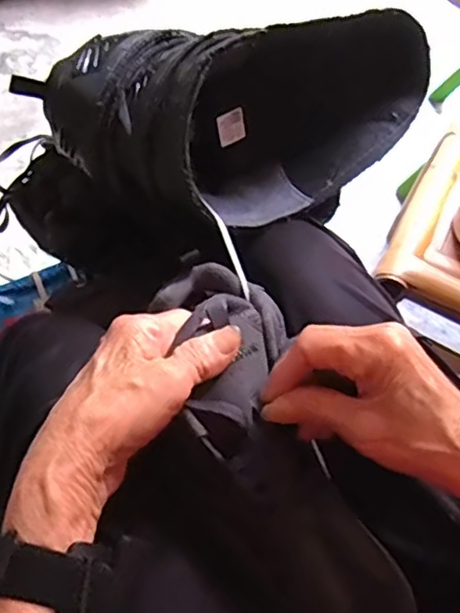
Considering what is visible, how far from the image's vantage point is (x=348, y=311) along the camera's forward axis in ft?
1.414

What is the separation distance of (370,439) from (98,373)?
0.143 metres

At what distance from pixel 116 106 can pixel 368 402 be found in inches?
11.84

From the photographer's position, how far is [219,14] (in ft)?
5.543

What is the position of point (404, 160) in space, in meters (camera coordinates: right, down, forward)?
(0.522, -0.440, 1.801)

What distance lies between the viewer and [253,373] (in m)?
0.349

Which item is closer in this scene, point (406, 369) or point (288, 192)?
point (406, 369)

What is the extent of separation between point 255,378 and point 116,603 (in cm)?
13.6

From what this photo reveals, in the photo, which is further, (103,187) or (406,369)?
(103,187)

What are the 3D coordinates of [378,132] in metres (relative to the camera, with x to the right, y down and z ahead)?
(0.127, -0.150, 0.513)

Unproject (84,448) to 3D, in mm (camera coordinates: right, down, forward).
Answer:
(-65, 64, 272)

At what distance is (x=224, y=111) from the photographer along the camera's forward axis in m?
0.483

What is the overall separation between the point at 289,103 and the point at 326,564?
1.135 ft

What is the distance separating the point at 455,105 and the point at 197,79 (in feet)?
3.719

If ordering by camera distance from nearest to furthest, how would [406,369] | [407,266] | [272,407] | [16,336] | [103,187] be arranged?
1. [406,369]
2. [272,407]
3. [16,336]
4. [103,187]
5. [407,266]

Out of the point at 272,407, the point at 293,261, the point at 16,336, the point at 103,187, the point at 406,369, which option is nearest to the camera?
the point at 406,369

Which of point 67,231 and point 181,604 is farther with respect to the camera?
point 67,231

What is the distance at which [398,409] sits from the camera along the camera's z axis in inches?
12.30

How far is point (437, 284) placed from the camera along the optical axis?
0.720m

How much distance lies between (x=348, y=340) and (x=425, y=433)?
0.190ft

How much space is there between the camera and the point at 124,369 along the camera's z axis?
0.299 meters

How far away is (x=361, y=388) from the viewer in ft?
1.086

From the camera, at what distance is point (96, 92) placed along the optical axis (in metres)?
0.464
